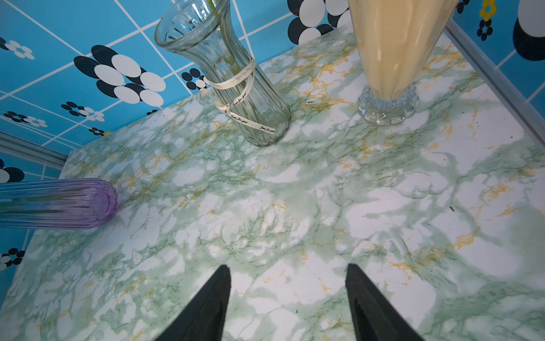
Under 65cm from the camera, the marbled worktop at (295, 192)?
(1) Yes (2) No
(1) Yes

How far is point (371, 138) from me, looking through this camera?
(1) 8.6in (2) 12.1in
(2) 12.1in

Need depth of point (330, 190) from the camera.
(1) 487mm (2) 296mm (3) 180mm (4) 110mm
(2) 296mm

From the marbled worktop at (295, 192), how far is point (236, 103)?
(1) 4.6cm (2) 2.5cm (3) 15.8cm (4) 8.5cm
(3) 15.8cm

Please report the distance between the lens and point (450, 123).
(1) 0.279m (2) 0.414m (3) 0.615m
(1) 0.279m

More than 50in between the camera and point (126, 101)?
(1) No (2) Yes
(1) No

